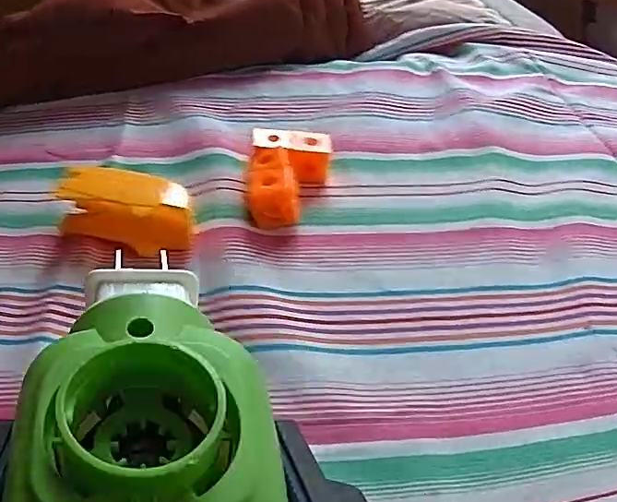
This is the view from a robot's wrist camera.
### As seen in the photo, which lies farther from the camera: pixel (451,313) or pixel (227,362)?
Pixel (451,313).

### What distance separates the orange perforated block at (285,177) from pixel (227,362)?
~16.9 centimetres.

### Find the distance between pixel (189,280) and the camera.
~13.4 centimetres.

